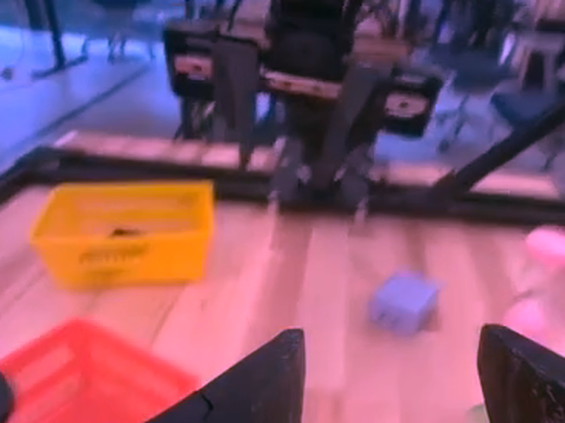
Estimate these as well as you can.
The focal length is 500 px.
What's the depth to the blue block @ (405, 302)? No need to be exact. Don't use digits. Forty-four centimetres
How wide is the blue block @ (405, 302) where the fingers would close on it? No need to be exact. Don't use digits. Six centimetres
